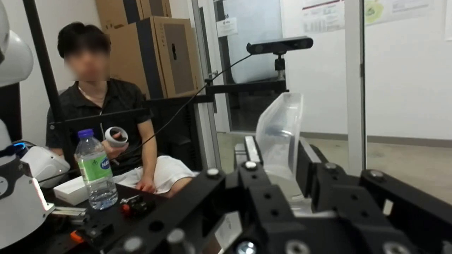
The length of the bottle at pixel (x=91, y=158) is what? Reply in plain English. Taking its longest dimension, the bottle at pixel (x=91, y=158) measures about 209 mm.
